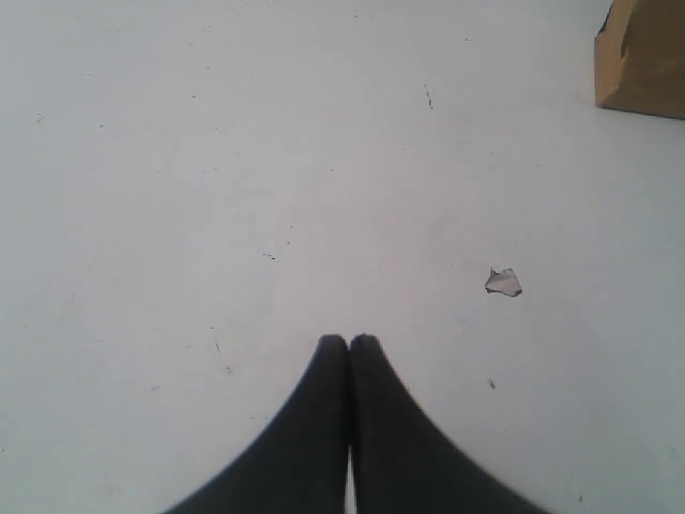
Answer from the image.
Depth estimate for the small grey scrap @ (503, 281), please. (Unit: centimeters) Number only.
31.4
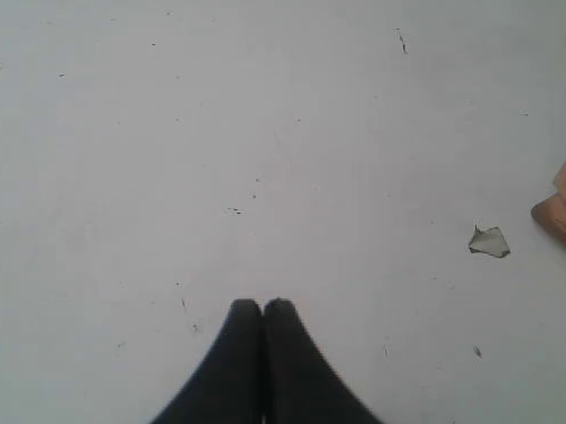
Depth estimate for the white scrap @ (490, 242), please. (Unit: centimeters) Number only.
31.7
